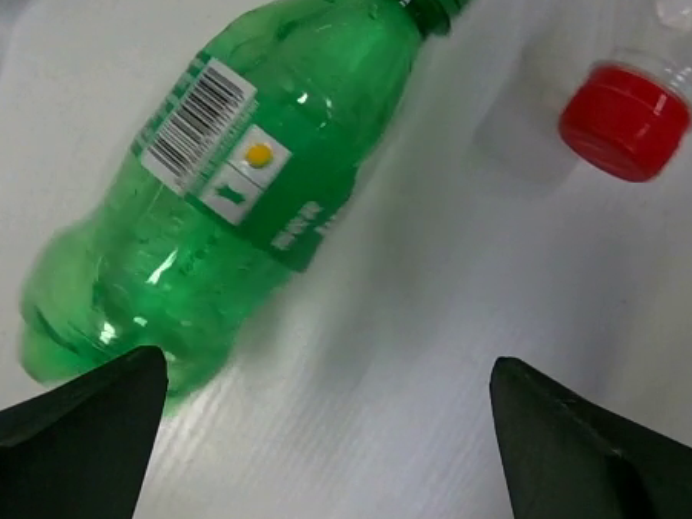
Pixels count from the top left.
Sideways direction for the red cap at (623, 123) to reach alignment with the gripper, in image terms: left.
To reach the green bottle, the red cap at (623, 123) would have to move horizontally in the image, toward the left.
